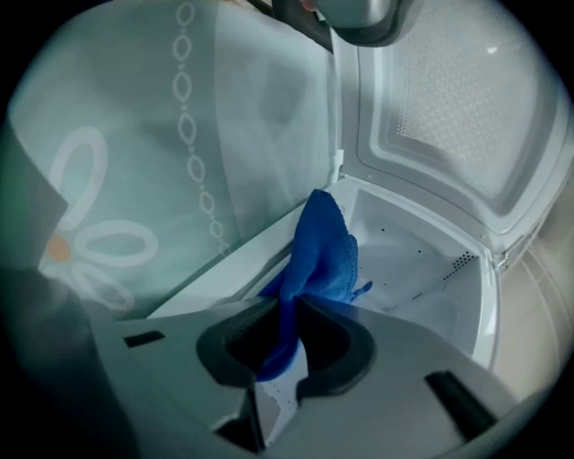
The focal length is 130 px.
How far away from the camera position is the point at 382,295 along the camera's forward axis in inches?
9.89

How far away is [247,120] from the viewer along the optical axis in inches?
3.30

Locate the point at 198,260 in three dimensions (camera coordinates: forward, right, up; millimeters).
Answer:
(108, -82, -28)

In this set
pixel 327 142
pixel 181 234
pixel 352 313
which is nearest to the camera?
pixel 352 313

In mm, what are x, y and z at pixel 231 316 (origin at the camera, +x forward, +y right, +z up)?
(63, -31, -47)

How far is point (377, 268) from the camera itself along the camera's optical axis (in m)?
0.239

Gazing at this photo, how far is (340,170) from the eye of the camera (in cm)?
17.5

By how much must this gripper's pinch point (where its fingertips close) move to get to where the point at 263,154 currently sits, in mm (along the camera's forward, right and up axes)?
(2, -16, 119)

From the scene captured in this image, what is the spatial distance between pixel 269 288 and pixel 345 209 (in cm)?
14.0

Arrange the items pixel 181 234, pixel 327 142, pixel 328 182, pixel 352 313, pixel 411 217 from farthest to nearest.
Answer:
1. pixel 328 182
2. pixel 327 142
3. pixel 411 217
4. pixel 181 234
5. pixel 352 313

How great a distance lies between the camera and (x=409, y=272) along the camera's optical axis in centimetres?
17.8

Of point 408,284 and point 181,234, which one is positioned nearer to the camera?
point 181,234

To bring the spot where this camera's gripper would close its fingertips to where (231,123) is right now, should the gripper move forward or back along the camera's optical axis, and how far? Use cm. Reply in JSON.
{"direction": "back", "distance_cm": 2.8}

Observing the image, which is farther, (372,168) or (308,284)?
(372,168)

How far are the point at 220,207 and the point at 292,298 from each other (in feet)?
0.310

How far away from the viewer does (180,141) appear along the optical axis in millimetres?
62

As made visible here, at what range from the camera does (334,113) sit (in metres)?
0.133

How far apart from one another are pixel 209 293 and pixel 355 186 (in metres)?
0.200

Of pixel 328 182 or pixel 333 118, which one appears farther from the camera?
pixel 328 182

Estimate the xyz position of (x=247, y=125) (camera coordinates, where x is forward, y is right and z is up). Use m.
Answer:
(0.086, -0.032, 0.080)

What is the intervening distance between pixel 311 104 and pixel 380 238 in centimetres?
20.8

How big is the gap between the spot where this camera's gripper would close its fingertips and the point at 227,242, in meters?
0.069

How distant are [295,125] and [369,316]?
16.5 cm

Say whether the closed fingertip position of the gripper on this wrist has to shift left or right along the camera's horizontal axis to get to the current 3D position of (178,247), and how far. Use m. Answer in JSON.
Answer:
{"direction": "left", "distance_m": 0.082}

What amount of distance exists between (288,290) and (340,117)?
19.6 centimetres

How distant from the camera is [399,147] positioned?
109 millimetres

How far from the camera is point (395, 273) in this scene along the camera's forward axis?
8.07 inches
